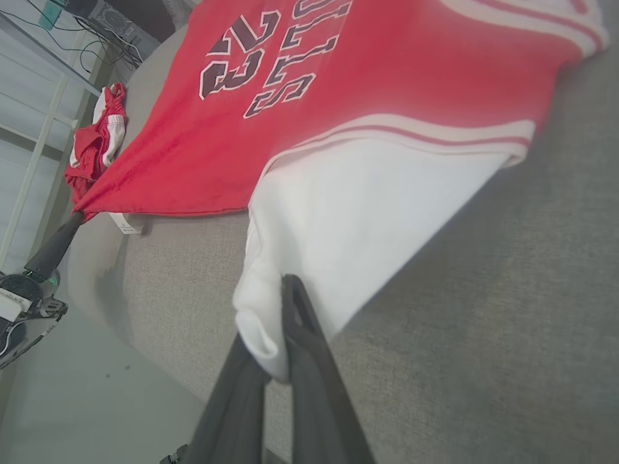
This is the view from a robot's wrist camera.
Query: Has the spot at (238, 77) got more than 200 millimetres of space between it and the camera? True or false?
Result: True.
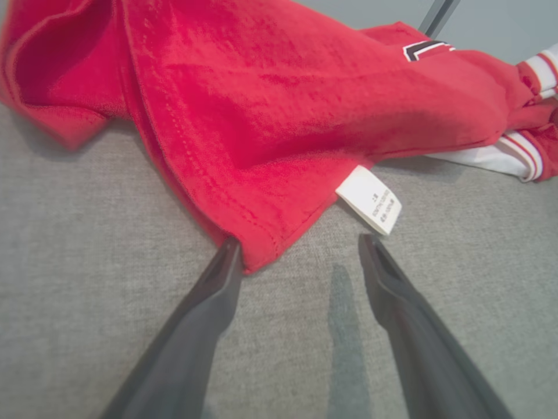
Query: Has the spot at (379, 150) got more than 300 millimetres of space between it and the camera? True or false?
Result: False.
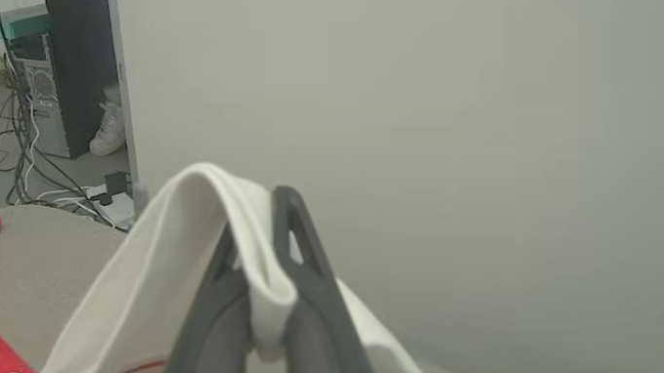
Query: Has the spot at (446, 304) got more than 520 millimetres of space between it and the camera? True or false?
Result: True.
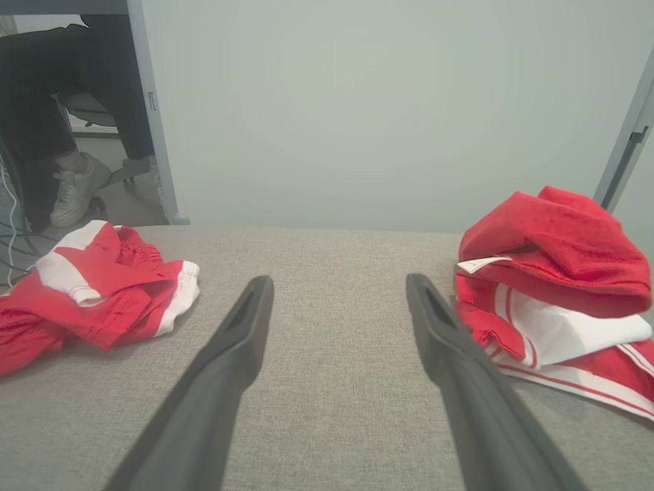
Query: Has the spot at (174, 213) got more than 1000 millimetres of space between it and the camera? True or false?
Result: False.
